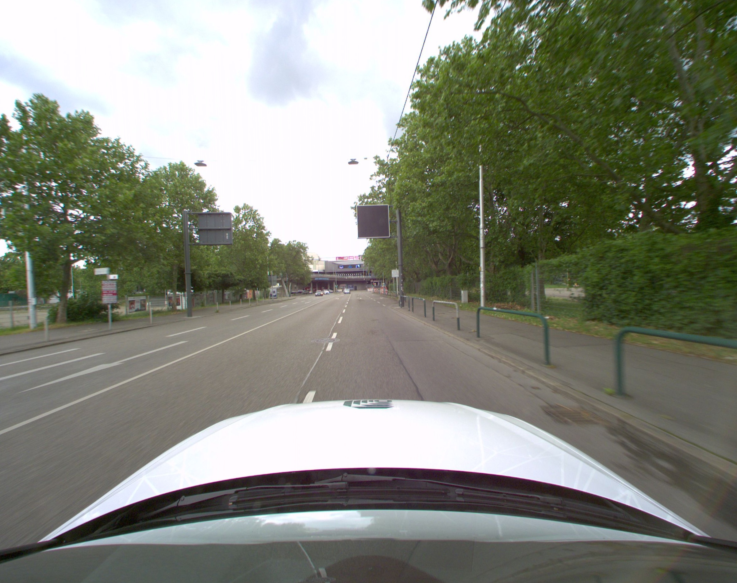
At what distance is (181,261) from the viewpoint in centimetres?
2361

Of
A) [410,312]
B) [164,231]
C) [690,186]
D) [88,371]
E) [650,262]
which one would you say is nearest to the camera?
[88,371]

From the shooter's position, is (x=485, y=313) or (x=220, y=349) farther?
(x=485, y=313)

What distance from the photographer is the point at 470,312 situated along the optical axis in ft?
50.9

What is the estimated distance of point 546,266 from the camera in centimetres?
1171

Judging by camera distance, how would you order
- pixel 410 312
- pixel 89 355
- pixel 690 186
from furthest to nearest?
1. pixel 410 312
2. pixel 690 186
3. pixel 89 355

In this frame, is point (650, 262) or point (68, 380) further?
point (650, 262)

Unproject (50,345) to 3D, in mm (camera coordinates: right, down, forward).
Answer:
(-11722, 1954, 10779)

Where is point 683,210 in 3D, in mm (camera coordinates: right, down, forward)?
(13019, -3298, 12512)

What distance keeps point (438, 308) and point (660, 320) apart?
448 inches

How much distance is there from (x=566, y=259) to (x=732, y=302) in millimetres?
4853

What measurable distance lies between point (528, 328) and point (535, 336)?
1225mm

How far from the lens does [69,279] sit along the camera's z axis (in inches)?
650

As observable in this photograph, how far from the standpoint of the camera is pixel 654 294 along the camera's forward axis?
295 inches

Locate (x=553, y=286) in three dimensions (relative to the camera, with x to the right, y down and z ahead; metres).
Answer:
(7.02, -0.19, 11.45)

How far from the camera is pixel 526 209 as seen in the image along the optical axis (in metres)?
13.9

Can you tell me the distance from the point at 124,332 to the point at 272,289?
120 ft

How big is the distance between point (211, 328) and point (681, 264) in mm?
15997

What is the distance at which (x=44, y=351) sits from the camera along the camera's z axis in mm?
9587

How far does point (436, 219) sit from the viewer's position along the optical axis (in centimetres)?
1809

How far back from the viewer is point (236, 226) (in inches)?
1592

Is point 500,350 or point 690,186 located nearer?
point 500,350

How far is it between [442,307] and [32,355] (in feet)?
60.9
